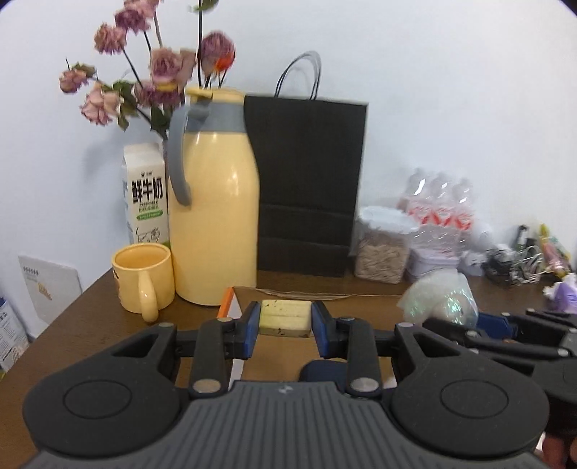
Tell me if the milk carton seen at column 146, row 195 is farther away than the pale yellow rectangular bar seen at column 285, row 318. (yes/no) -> Yes
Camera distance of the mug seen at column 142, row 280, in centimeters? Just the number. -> 30.9
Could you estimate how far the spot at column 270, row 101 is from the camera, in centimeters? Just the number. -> 42.6
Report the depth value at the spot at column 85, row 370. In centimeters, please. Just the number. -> 5.3
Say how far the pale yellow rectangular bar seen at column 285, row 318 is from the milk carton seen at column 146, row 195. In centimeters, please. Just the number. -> 39.2
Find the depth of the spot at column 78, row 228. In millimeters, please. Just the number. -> 635
